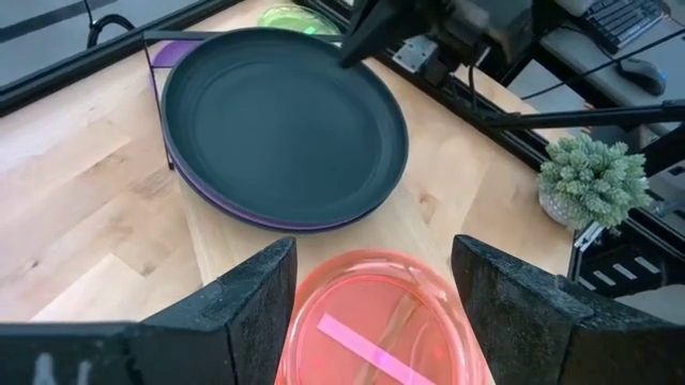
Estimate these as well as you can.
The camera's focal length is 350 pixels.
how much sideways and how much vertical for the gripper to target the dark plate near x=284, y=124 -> Left by 6.3 centimetres and up by 1.2 centimetres
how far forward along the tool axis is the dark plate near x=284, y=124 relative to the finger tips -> 20.0 centimetres
